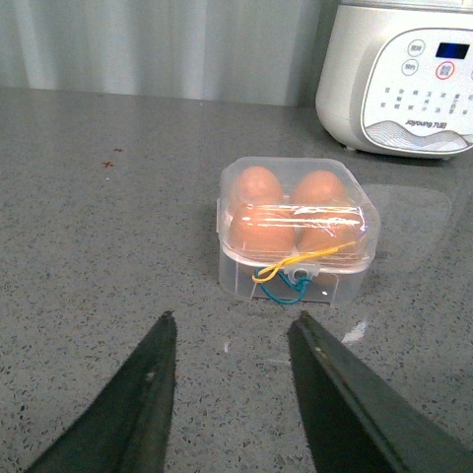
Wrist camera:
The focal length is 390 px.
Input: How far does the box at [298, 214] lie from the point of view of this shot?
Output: 235 mm
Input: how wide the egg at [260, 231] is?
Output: 40 mm
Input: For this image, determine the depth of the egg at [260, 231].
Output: 235 mm
